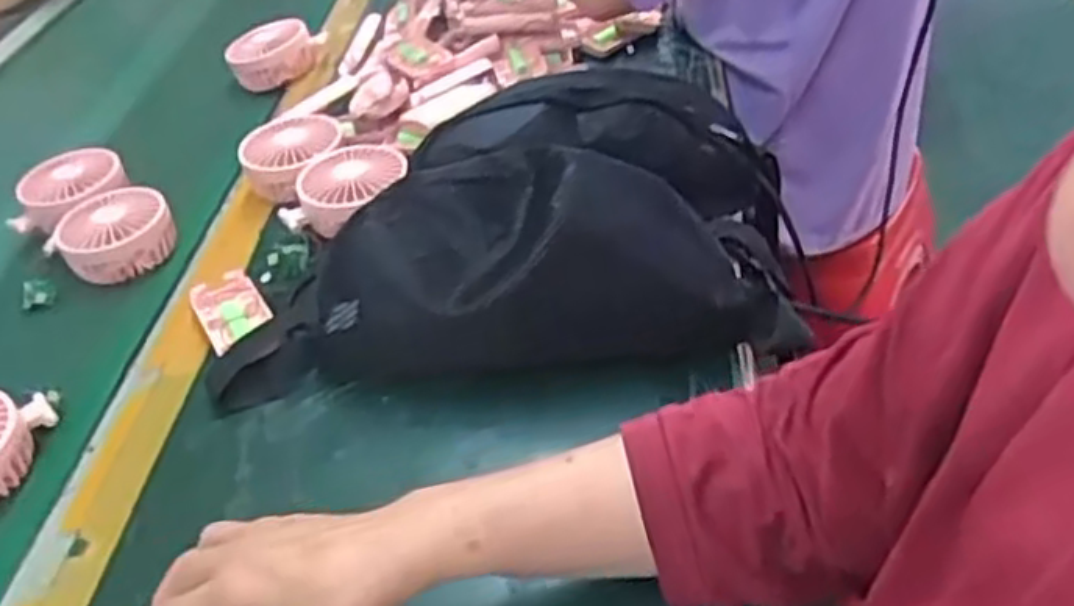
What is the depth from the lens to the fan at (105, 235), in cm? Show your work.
Edges: (62, 259), (171, 210)
Physical size parallel to the image plane ≈ 9.7 cm
Size in pixels = sqrt((171 - 62)^2 + (259 - 210)^2) = 120 px
Focal length ≈ 950 px
Depth = focal length * physical size / size in pixels = 950 * 9.7 / 120 = 76.8 cm
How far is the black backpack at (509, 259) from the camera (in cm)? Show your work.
Edges: (208, 388), (807, 327)
Physical size parallel to the image plane ≈ 42.2 cm
Size in pixels = sqrt((807 - 208)^2 + (388 - 327)^2) = 602 px
Depth = focal length * physical size / size in pixels = 950 * 42.2 / 602 = 66.6 cm
